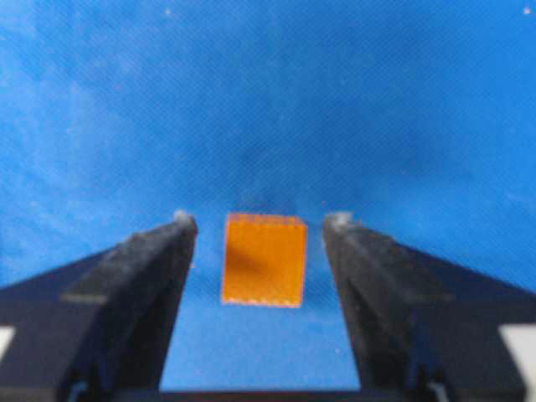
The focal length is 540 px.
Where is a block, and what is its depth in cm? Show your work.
Position in the image: (264, 260)
Endpoints: (223, 257), (305, 262)
Apparent span = √((305 − 223)² + (262 − 257)²) = 82 px
Actual span ≈ 2.5 cm
Distance = focal length × actual span / apparent span = 540 × 2.5 / 82 = 16.5 cm
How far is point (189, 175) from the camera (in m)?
0.19
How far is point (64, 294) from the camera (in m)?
0.09
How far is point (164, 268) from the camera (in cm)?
12.3
